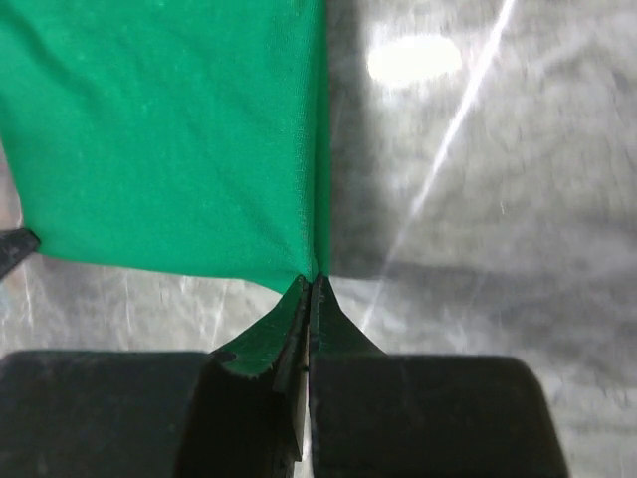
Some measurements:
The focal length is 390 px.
<question>camera distance: pixel column 123, row 147 less than pixel column 529, row 316? Write 1 for yes and 0 for no.</question>
<answer>0</answer>
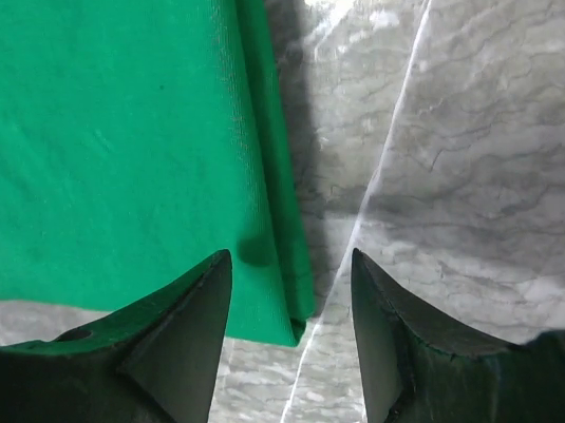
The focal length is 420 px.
<question>camera distance: pixel column 501, row 195 less than pixel column 134, row 110? Write 1 for yes and 0 for no.</question>
<answer>1</answer>
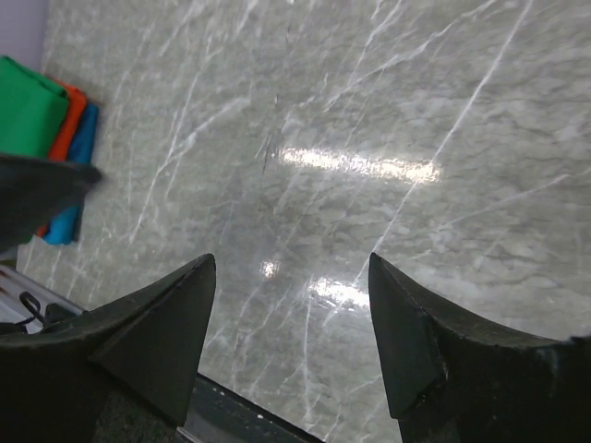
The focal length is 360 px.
<question>camera distance: pixel column 82, row 167 less than pixel column 54, row 56? Write 1 for yes and 0 for no.</question>
<answer>1</answer>
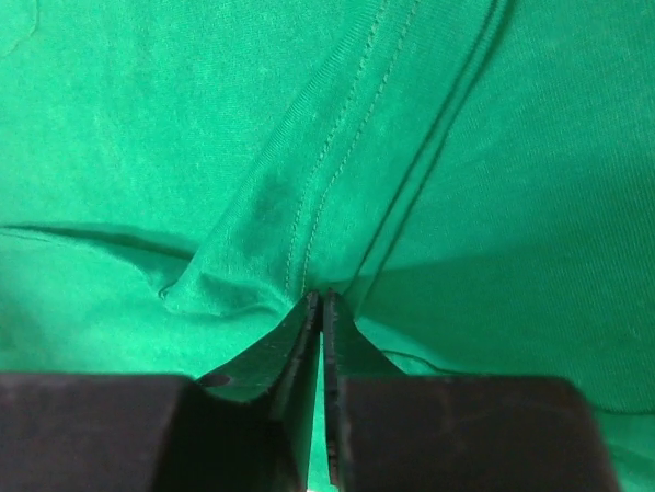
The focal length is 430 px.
<question>camera distance: pixel column 91, row 317 less than pixel column 4, row 402? Write 1 for yes and 0 for no.</question>
<answer>0</answer>
